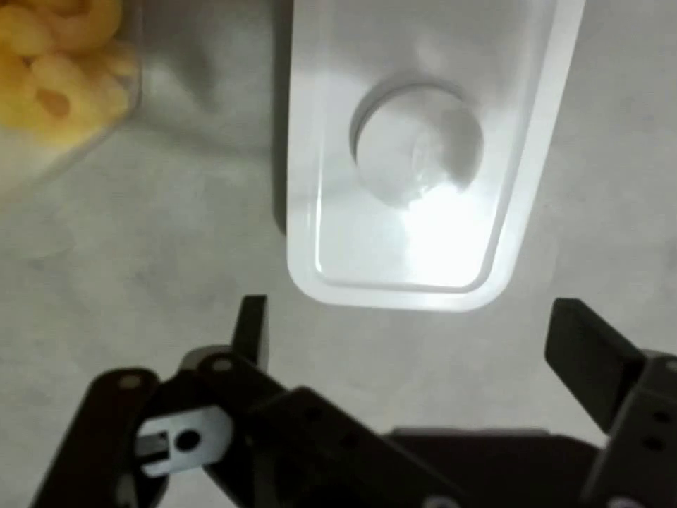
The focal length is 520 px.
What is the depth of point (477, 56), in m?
0.226
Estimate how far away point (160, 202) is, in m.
0.271
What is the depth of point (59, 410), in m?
0.349
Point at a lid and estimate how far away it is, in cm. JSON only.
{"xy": [357, 243], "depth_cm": 27.3}
